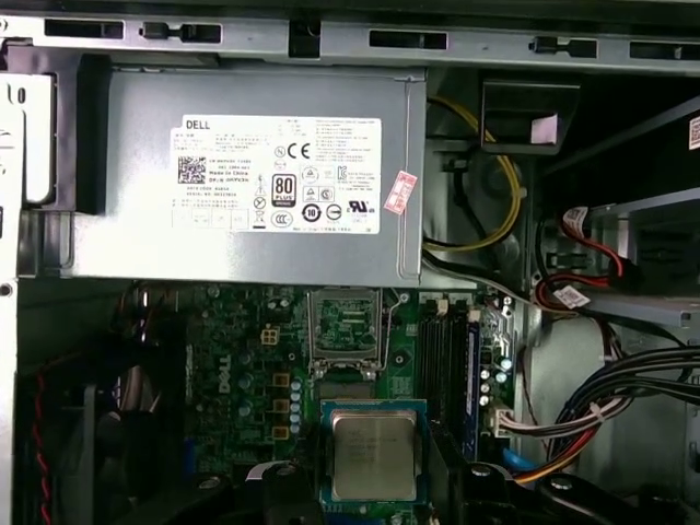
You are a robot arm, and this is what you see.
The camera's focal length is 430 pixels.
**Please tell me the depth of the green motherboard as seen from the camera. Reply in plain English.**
Its depth is about 29.9 centimetres.

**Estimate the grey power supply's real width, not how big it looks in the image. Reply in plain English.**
7.8 centimetres, roughly.

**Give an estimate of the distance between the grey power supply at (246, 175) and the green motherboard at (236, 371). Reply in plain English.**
Close to 18.1 centimetres.

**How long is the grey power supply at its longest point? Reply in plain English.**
It's 11.5 centimetres long.

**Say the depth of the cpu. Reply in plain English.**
The cpu sits about 14.9 centimetres away.

